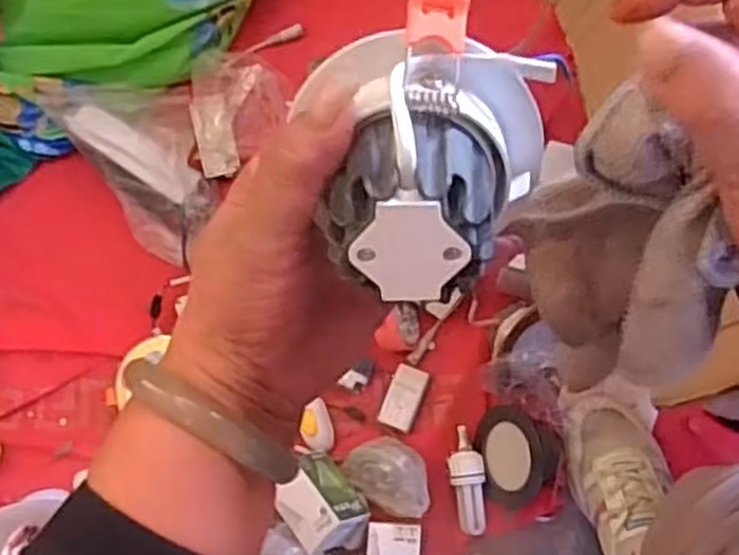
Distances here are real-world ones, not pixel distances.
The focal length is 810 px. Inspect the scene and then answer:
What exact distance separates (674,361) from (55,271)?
71.8cm

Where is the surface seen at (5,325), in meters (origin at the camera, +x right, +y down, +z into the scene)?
(-0.364, 0.053, 0.828)

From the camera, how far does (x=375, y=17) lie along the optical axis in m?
0.878

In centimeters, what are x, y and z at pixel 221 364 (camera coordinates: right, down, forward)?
(-5.1, 3.1, 28.0)

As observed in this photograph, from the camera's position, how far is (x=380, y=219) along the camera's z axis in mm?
237

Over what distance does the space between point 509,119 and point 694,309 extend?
0.282 ft

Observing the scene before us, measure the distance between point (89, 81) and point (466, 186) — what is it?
0.722 meters

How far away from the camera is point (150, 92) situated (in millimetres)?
878

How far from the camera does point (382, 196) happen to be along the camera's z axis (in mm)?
234

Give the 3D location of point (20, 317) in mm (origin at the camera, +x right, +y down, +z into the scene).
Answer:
(-351, 46, 833)

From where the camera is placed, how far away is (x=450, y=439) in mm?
790

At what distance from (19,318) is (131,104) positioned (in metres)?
0.245

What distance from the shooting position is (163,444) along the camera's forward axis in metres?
0.285

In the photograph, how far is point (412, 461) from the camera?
737mm

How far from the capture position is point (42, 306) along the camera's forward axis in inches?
33.04

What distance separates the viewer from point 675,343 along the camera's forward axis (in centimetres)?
26.4
